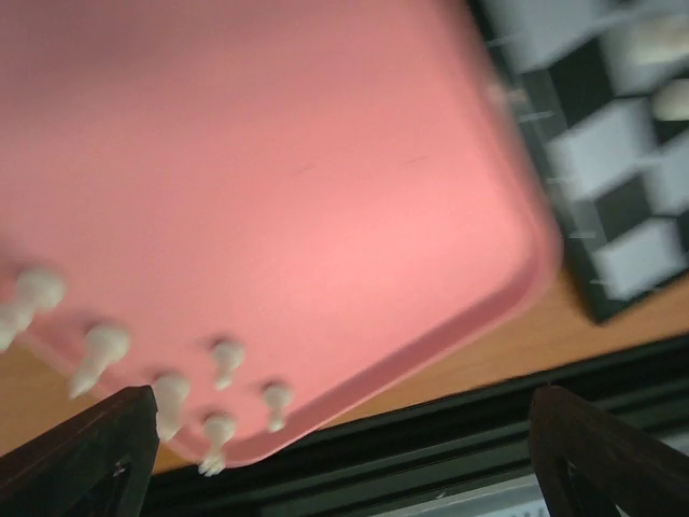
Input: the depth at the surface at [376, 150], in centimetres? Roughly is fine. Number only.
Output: 18
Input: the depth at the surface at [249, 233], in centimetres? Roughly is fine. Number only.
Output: 19
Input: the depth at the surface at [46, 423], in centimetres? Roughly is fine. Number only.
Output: 22
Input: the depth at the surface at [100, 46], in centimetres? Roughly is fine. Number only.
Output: 15
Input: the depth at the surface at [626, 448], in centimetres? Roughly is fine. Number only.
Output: 6
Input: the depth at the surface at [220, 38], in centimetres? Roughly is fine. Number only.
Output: 15
